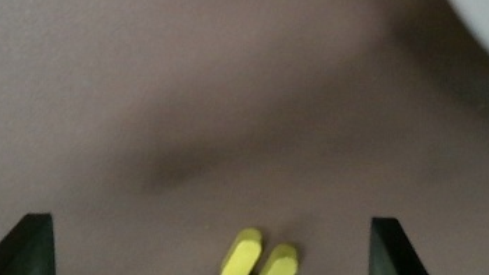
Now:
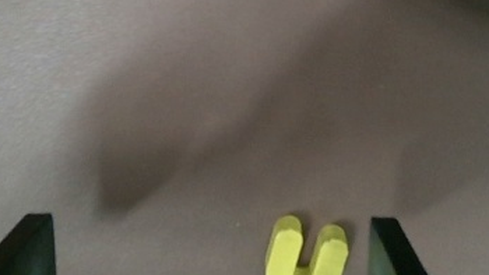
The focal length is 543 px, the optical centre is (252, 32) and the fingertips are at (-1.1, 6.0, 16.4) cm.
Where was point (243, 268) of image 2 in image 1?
[203, 271]
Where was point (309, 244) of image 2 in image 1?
[263, 257]
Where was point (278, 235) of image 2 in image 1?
[240, 244]
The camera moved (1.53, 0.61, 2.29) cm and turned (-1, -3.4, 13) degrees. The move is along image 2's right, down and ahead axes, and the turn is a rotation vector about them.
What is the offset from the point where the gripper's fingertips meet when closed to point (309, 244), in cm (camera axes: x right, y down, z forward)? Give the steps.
Match in image 1: (263, 257)
Lens distortion: small
With the camera's turn undone = (263, 257) rotated by (1, 3.4, -13) degrees = (344, 235)
Disparity in x = 344 - 309 = 35 px
Pixels from centre = 344 - 252 = 92 px
Depth = (focal length * move right - pixels from centre * move ahead) / disparity = (543 * 1.53 - 92 * 2.29) / 35 = (830.79 - 210.68) / 35 = 620.11 / 35 = 17.7 cm
Right of the camera = (x - centre x) * depth / focal length = (309 - 252) * 17.7 / 543 = 1.9 cm
Down from the camera = (y - centre y) * depth / focal length = (244 - 32) * 17.7 / 543 = 6.9 cm
Offset = (right, down, depth) - fingertips = (1.9, 6.9, 17.7) - (-1.1, 6.0, 16.4) = (3.0, 0.9, 1.3) cm
Between the fingers? maybe
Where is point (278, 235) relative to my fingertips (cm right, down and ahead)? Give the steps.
Match in image 1: (240, 244)
Lens distortion: small
With the camera's turn undone = (240, 244) rotated by (1, 3.4, -13) degrees = (319, 228)
Disparity in x = 319 - 278 = 41 px
Pixels from centre = 319 - 252 = 67 px
Depth = (focal length * move right - pixels from centre * move ahead) / disparity = (543 * 1.53 - 67 * 2.29) / 41 = (830.79 - 153.43) / 41 = 677.36 / 41 = 16.5 cm
Right of the camera = (x - centre x) * depth / focal length = (278 - 252) * 16.5 / 543 = 0.8 cm
Down from the camera = (y - centre y) * depth / focal length = (235 - 32) * 16.5 / 543 = 6.2 cm
Offset = (right, down, depth) - fingertips = (0.8, 6.2, 16.5) - (-1.1, 6.0, 16.4) = (1.9, 0.2, 0.1) cm
Between the fingers? yes
